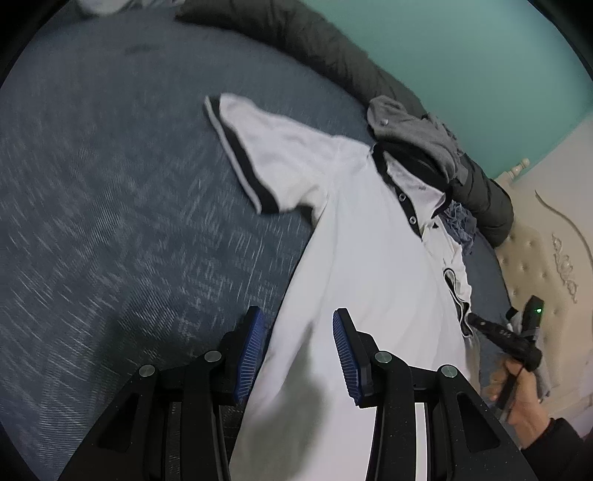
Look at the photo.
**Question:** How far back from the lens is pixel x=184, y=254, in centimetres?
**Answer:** 12.5

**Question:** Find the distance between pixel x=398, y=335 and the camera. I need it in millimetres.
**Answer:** 203

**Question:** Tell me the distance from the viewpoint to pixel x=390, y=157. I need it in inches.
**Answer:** 16.1

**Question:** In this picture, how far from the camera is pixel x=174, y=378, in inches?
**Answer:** 2.7

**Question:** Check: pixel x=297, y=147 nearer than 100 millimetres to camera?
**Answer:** no

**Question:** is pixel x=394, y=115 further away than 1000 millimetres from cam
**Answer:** no

